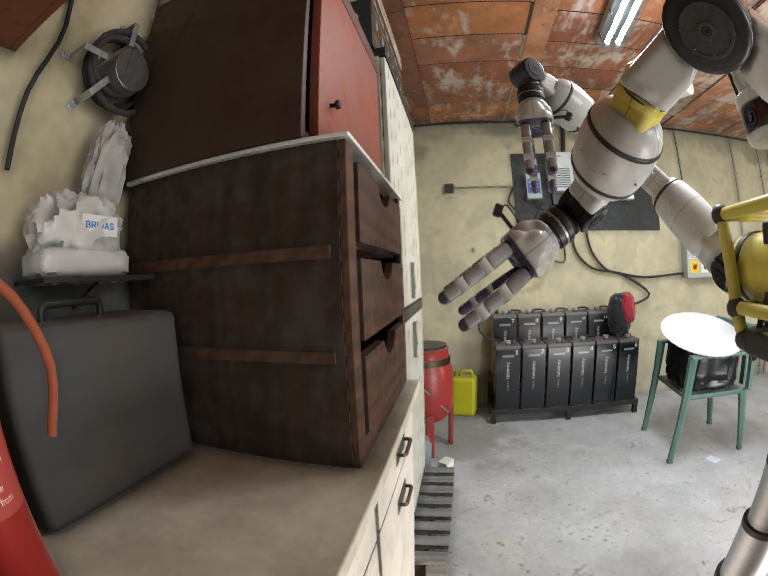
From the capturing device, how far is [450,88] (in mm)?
2420

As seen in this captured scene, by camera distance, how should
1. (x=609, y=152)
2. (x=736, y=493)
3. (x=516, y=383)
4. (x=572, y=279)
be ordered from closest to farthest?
(x=609, y=152) → (x=736, y=493) → (x=516, y=383) → (x=572, y=279)

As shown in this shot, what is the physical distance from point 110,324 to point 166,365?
0.138m

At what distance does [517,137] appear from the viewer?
2.934m

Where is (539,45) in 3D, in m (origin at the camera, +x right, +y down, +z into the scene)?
(0.937, -1.461, 1.749)

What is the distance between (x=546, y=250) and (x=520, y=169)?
103.56 inches

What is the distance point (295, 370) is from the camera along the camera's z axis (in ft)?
1.842

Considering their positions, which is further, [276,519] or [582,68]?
[582,68]

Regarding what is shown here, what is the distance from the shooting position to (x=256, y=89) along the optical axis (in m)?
0.543

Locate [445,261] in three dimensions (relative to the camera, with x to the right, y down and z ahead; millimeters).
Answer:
(525, -226, 3113)

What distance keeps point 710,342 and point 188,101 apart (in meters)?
2.705

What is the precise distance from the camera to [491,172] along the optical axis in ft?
9.836

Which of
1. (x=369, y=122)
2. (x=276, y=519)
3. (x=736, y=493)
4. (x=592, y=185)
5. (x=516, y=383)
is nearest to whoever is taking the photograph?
(x=276, y=519)

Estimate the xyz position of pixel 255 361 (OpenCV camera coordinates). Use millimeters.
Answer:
(-212, 121, 576)

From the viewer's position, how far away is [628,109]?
415 mm

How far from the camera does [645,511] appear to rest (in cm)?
125.0

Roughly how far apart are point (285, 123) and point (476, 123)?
9.571 ft

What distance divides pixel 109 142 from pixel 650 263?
3.669m

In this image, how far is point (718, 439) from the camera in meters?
1.633

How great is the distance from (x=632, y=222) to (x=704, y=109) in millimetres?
1313

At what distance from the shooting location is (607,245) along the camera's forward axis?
9.235ft

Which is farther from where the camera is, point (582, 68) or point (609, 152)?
point (582, 68)

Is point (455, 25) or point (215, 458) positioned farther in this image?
point (455, 25)
